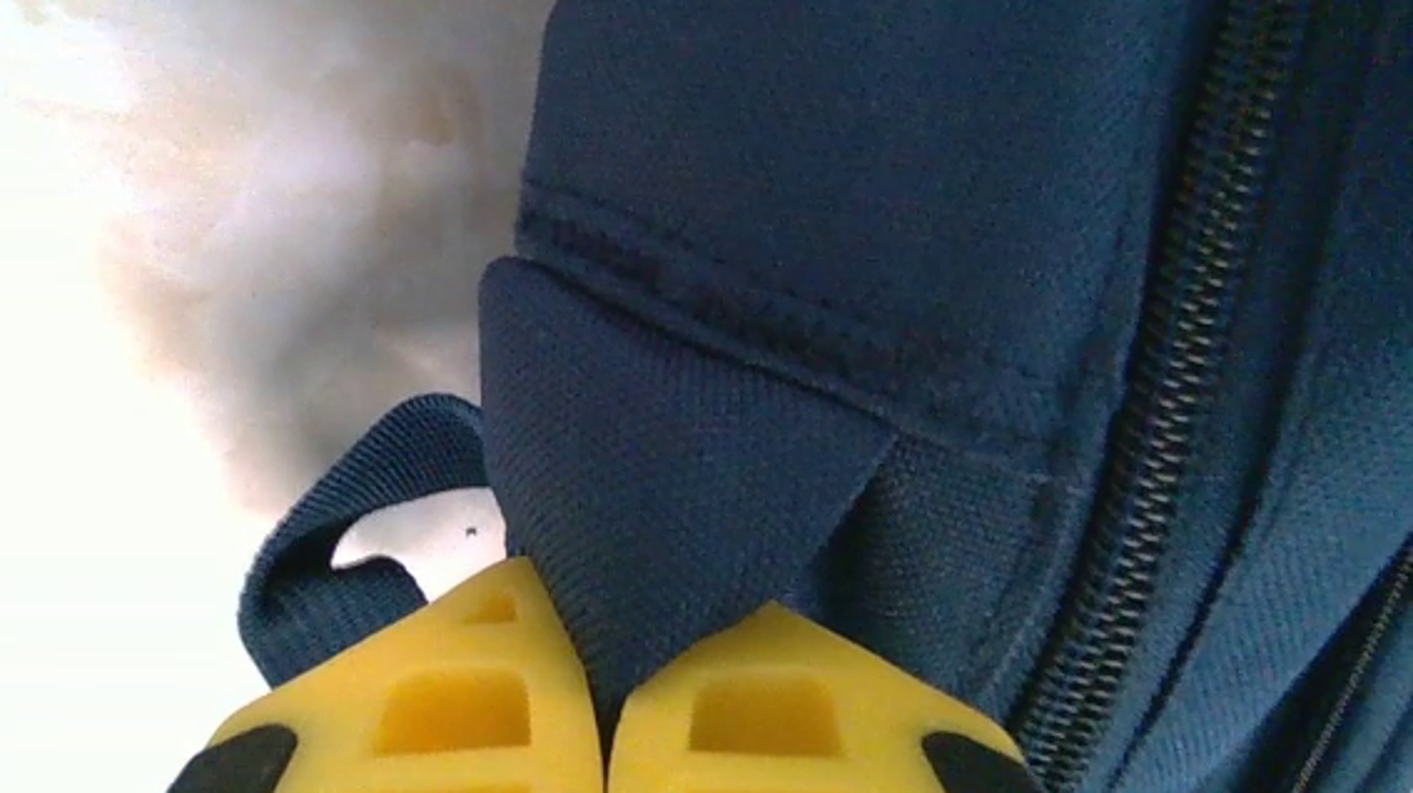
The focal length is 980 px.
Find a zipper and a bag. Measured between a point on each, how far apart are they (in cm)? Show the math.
Zipper: pixel (1227, 158), depth ≈ 10.5 cm
Bag: pixel (950, 305), depth ≈ 9.3 cm
Offset in the image plane ≈ 3.8 cm
Depth offset = 10.5 - 9.3 = 1.2 cm
Total distance = sqrt(offset in the image plane^2 + depth offset^2) = sqrt(3.8^2 + 1.2^2) = 4.0 cm
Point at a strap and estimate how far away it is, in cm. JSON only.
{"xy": [302, 607], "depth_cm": 14.1}
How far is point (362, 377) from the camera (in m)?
0.174
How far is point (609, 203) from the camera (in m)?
0.104
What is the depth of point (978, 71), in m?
0.097
